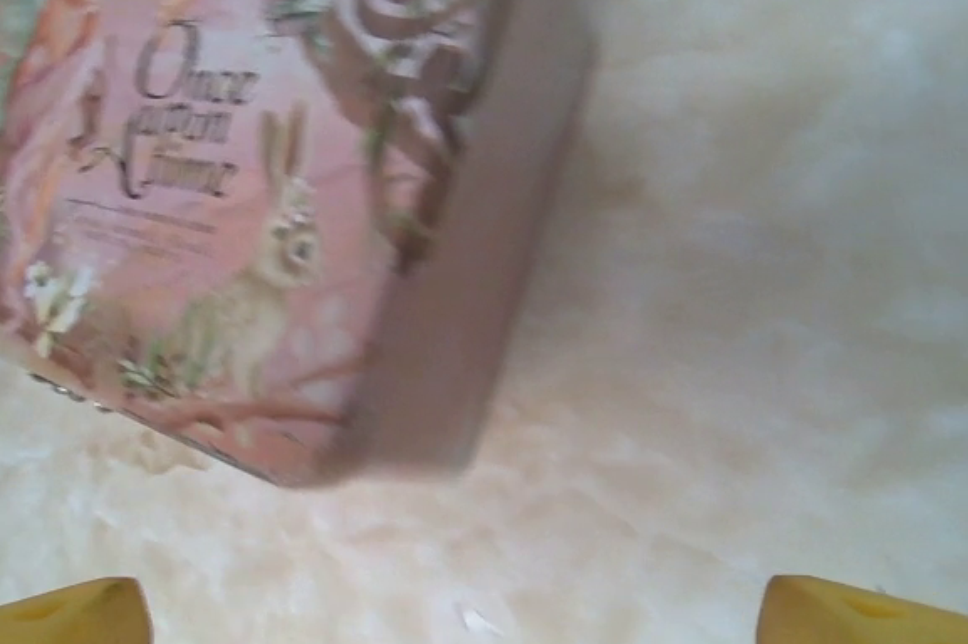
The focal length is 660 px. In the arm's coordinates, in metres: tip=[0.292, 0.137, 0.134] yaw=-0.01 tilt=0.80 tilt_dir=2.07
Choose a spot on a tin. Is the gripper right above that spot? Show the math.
Tin: pixel (215, 203)
Going straight down, the gripper lands at: (635, 556)
Gap right in the image ≈ -0.094 m
Gap up in the image ≈ 0.100 m
Image right, in the arm's axes = (cos(yaw), sin(yaw)) = (cos(-0.01), sin(-0.01)) = (1.000, -0.010)
Image up, in the arm's axes = (-sin(yaw), cos(yaw)) = (0.010, 1.000)
Move = gap right × image right + gap up × image up = -0.094 × (1.000, -0.010) + 0.100 × (0.010, 1.000) = (-0.093, 0.101) m
Goal = tip + move = (0.292, 0.137) + (-0.093, 0.101) = (0.199, 0.238) m
Length of the move = √((-0.093)² + 0.101²) = 0.137 m
Lined up (within 0.02 m)? 0.137 ≥ 0.02, so no
